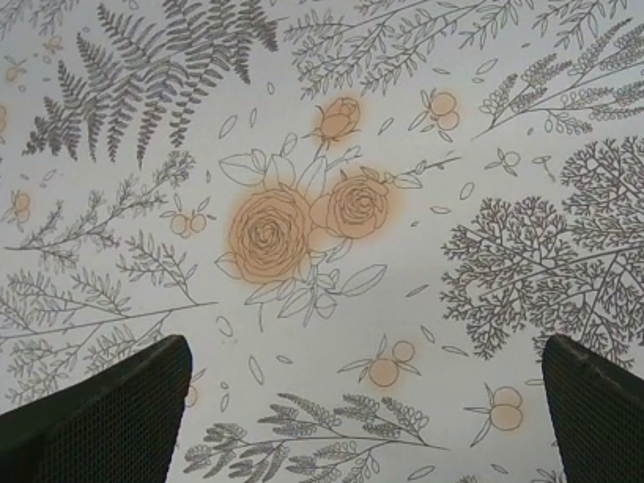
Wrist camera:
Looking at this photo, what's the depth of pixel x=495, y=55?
The distance from the camera to pixel x=495, y=55 comes out to 23.7 centimeters.
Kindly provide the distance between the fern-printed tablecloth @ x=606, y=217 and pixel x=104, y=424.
The distance from the fern-printed tablecloth @ x=606, y=217 to pixel x=104, y=424 is 17.3 centimeters.
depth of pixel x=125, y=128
The depth of pixel x=125, y=128 is 31.5 centimeters.
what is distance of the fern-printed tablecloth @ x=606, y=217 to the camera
Relative to the camera, the fern-printed tablecloth @ x=606, y=217 sits at a depth of 20.6 centimeters.
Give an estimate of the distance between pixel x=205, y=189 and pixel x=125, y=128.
A straight line from pixel x=205, y=189 to pixel x=125, y=128 would be 6.3 centimeters long.
